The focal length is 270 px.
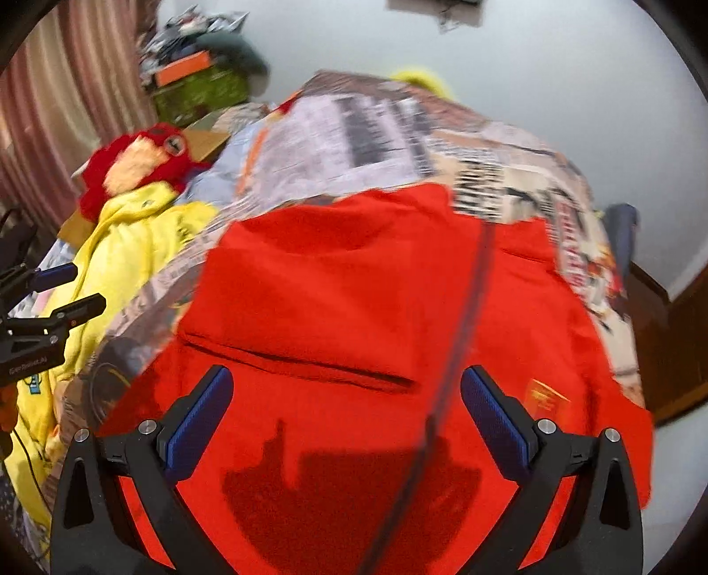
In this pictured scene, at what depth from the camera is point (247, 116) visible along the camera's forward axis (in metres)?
0.760

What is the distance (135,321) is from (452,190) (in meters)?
0.471

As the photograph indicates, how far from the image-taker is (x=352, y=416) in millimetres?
181

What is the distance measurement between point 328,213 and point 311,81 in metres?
0.380

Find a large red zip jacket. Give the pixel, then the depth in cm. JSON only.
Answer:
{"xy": [376, 318], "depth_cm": 21.5}

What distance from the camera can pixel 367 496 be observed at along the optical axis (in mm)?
147

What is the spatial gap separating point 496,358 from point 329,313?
144mm

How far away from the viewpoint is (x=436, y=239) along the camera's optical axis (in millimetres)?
265

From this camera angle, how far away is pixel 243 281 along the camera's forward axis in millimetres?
251

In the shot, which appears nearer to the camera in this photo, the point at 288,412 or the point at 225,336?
the point at 288,412

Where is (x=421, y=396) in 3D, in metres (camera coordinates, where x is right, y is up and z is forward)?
(0.056, -0.077, 0.185)

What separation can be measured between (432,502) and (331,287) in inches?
7.80

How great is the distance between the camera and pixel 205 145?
1.993 ft

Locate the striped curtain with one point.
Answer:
[66,110]

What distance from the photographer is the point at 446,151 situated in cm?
42.3

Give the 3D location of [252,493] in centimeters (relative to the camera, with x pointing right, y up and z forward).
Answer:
(-6.6, -14.4, 14.8)

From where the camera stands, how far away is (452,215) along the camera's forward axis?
0.276m

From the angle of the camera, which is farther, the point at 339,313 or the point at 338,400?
the point at 339,313

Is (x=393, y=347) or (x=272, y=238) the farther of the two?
(x=272, y=238)
